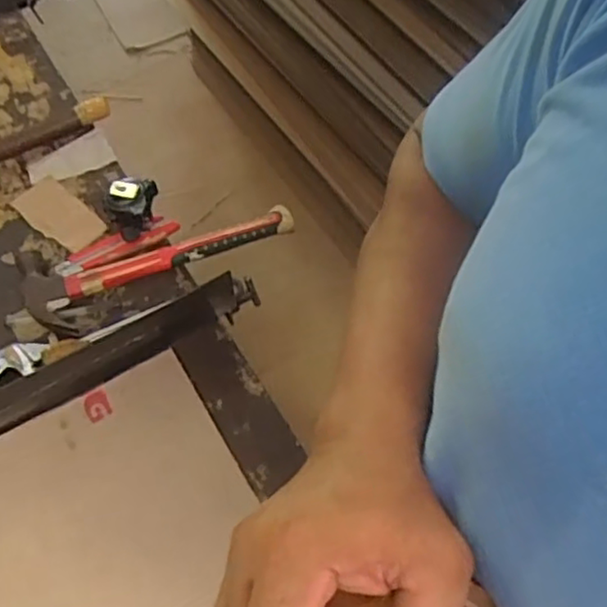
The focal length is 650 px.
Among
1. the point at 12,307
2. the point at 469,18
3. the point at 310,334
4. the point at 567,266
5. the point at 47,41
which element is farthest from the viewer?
the point at 47,41

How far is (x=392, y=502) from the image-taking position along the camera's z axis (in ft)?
0.975

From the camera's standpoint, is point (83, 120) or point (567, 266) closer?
point (567, 266)

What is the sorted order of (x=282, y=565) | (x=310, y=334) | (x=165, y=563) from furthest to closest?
(x=310, y=334), (x=165, y=563), (x=282, y=565)

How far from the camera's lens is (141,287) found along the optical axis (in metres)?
0.787

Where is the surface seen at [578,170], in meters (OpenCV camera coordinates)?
(0.100, -0.048, 0.238)

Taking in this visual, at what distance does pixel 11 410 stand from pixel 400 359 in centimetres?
47.4

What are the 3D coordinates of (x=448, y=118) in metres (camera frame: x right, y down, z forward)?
(0.094, -0.120, 0.423)

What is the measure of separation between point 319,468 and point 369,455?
26 millimetres

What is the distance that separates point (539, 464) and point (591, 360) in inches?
1.91

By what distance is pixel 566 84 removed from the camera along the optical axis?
0.849 ft

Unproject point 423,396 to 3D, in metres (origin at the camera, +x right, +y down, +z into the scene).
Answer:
(0.066, 0.051, 0.358)

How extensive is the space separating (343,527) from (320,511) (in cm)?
1.2

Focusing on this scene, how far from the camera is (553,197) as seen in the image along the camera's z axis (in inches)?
9.70

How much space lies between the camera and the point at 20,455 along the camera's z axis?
67.5cm

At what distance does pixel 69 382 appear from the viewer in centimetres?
69.4

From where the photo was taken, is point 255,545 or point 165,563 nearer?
point 255,545

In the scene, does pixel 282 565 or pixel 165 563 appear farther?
pixel 165 563

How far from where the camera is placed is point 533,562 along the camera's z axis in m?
0.268

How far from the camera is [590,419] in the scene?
0.217 metres

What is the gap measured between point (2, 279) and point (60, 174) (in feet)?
0.551

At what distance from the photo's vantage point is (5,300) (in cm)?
78.5

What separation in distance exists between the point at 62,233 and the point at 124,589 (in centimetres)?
43.7
